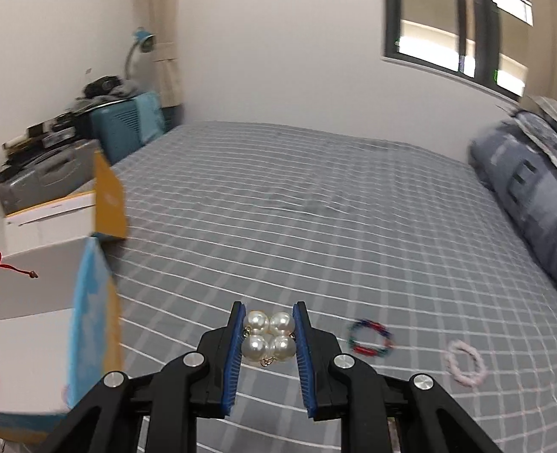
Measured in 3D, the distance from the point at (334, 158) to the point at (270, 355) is thirty-six inches.
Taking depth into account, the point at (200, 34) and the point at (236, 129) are twenty-two inches apart.
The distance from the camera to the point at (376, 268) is eighteen inches.
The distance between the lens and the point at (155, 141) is forty-one inches.
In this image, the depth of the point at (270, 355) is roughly four inches.
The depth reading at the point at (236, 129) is forty-four inches.
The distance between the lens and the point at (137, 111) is thirty-eight inches.
